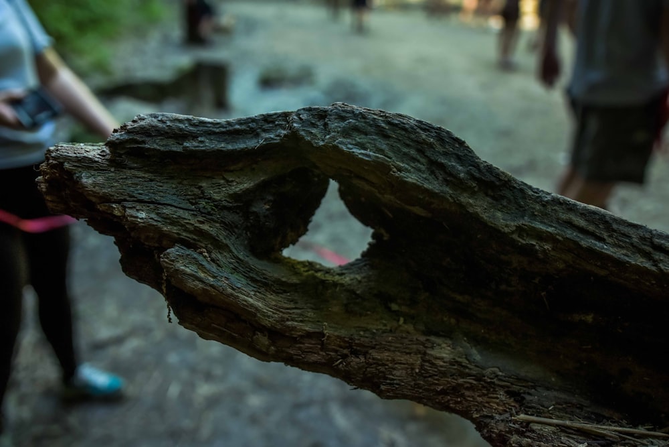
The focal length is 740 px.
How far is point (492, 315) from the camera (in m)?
1.865
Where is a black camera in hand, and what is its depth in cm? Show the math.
Pixel: (36, 108)
Opposite edges: (15, 112), (59, 104)
Size in the image = √((59 − 15)² + (112 − 104)²) = 45 px
True size ≈ 14.0 cm
Depth = focal length × true size ÷ size in the image = 740 × 14.0 ÷ 45 = 230.2 cm
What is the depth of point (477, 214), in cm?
175.9
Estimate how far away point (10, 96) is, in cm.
229.8
